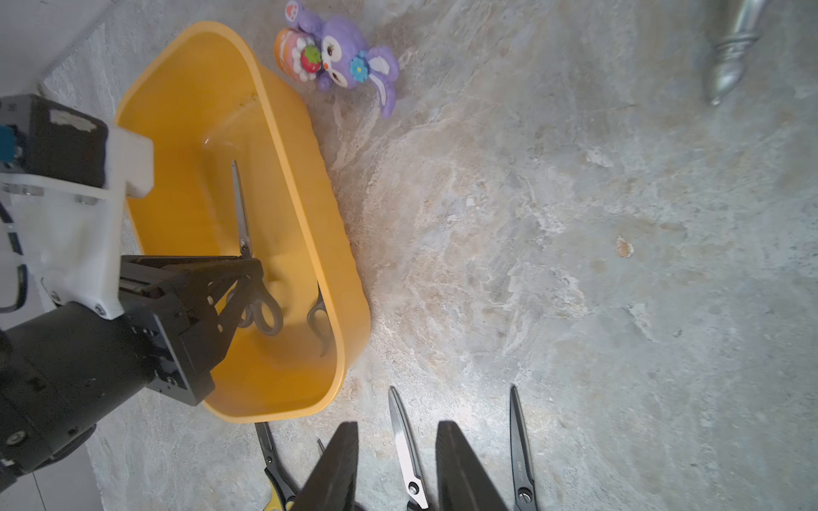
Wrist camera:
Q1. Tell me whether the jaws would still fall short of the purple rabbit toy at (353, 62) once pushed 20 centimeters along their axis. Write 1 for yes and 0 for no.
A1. 0

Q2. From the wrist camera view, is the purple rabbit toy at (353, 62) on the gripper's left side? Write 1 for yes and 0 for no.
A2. 1

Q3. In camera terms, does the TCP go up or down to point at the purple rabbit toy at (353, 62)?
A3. up

